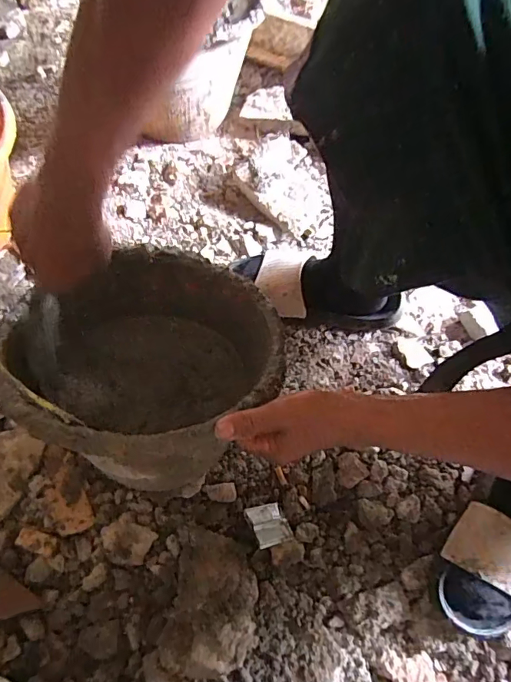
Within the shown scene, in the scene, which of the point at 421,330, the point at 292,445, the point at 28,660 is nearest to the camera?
the point at 292,445

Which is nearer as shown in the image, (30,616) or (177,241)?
(30,616)

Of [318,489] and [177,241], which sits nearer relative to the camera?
[318,489]

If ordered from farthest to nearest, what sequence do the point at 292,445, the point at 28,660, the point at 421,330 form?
1. the point at 421,330
2. the point at 28,660
3. the point at 292,445

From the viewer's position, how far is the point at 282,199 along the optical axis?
76.4 cm

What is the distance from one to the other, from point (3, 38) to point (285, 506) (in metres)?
1.10

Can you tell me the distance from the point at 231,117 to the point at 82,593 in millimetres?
840

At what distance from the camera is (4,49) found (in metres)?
0.94

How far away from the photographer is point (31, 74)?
2.948 ft

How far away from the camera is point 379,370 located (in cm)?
67.0

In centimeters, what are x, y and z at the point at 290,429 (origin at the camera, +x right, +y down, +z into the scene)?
(2.5, 7.9, 37.4)

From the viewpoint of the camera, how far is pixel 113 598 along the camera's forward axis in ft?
1.60

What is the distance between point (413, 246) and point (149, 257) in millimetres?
269

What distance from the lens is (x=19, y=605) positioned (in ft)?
1.57

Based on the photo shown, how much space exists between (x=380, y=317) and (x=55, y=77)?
0.80 m

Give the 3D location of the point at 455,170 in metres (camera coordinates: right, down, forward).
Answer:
(0.158, -0.133, 0.407)

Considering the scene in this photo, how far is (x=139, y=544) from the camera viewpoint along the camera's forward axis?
50.5 cm

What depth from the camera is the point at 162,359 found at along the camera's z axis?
559mm

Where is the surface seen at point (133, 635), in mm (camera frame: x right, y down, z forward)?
(-145, 349, 472)

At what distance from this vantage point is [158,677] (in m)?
0.44

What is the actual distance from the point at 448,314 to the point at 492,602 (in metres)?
0.41

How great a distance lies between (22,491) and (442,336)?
641mm
